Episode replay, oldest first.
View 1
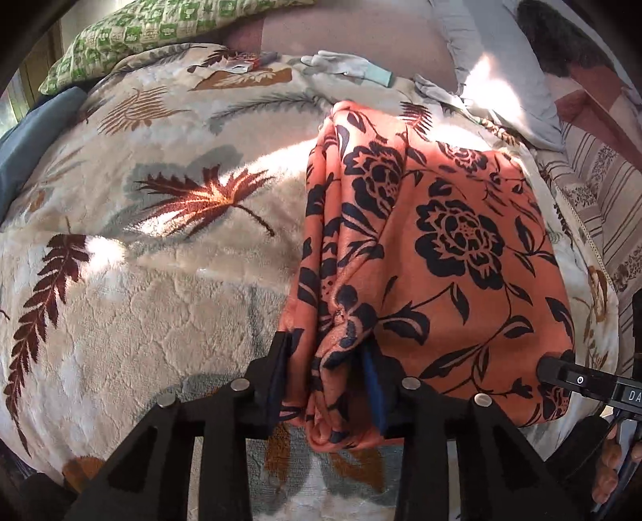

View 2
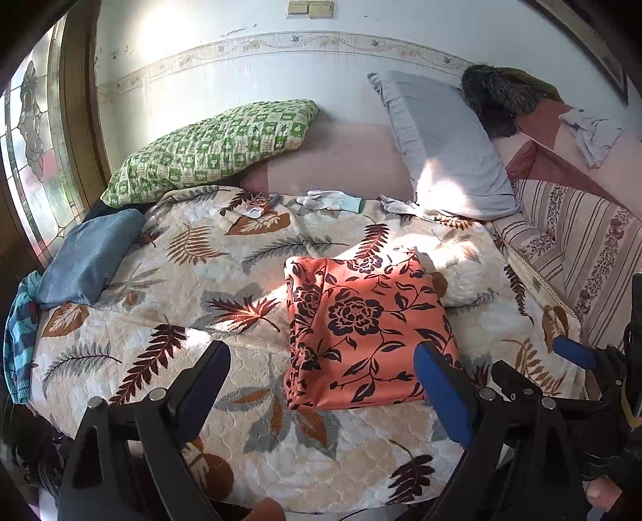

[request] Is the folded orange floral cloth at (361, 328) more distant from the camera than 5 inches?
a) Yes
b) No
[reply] a) Yes
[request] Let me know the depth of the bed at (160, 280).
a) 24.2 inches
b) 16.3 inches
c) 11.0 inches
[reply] b) 16.3 inches
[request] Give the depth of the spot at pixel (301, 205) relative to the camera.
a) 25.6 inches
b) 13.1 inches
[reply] a) 25.6 inches
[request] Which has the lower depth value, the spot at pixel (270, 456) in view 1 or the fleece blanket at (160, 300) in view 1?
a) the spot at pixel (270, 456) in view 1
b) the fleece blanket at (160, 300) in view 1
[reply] a) the spot at pixel (270, 456) in view 1
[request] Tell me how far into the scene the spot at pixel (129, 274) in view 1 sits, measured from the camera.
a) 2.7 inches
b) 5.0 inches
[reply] b) 5.0 inches
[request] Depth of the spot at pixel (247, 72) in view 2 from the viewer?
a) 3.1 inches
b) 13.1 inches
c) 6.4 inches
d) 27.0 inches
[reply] d) 27.0 inches
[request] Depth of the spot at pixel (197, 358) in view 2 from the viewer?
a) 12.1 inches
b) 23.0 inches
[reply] a) 12.1 inches
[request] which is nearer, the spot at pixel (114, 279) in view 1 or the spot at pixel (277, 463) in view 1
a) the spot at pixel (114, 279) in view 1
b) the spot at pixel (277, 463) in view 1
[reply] b) the spot at pixel (277, 463) in view 1
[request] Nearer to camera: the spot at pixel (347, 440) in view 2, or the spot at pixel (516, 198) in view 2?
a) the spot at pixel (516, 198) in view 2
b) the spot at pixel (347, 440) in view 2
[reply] b) the spot at pixel (347, 440) in view 2
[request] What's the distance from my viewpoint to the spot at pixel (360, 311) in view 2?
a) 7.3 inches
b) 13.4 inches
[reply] b) 13.4 inches
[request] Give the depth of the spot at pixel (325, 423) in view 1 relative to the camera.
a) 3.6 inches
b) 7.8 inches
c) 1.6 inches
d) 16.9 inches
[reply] a) 3.6 inches
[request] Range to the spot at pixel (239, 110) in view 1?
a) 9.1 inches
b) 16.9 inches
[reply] a) 9.1 inches
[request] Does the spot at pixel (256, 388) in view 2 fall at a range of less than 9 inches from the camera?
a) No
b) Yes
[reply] a) No
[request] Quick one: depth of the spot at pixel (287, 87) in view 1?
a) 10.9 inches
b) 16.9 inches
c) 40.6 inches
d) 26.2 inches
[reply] a) 10.9 inches
